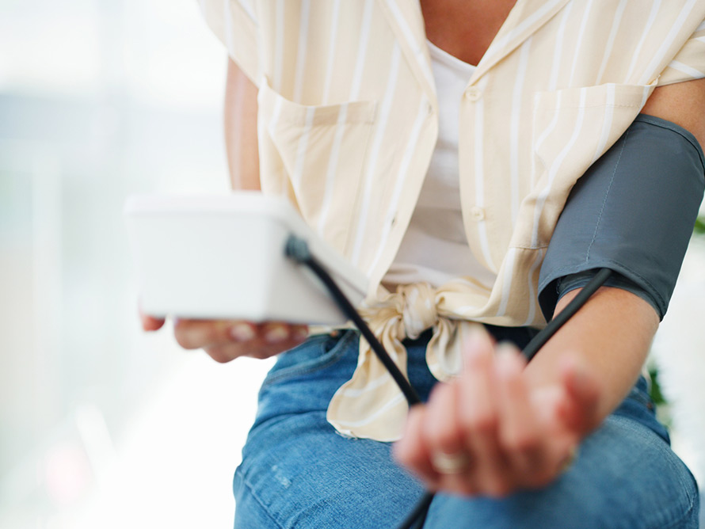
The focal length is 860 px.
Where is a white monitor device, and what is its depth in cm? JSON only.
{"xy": [231, 260], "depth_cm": 49.1}
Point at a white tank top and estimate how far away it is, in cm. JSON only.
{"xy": [440, 195], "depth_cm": 79.8}
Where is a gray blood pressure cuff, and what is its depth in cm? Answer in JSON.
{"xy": [629, 215], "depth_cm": 61.8}
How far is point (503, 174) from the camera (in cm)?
74.5
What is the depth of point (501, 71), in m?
0.73
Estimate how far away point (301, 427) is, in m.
0.74
